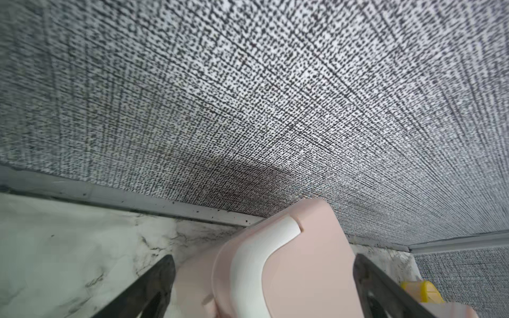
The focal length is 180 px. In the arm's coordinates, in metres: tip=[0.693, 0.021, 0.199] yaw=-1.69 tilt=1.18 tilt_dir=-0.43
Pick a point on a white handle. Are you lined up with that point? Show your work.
White handle: at (256, 261)
Going straight down, the gripper lands at: (223, 269)
Error right in the picture ≈ 0.019 m
Error up in the picture ≈ 0.004 m
Picture right, in the arm's axes = (cos(yaw), sin(yaw)) = (cos(-1.69), sin(-1.69)) = (-0.119, -0.993)
Picture up, in the arm's axes = (-sin(yaw), cos(yaw)) = (0.993, -0.119)
Move = error right * picture right + error up * picture up = 0.019 * (-0.119, -0.993) + 0.004 * (0.993, -0.119) = (0.002, -0.019) m
New position = tip + move = (0.693, 0.021) + (0.002, -0.019) = (0.695, 0.002) m
Length of the move = sqrt(0.002^2 + (-0.019)^2) = 0.019 m
Lined up (within 0.02 m)? 0.019 < 0.02, so yes
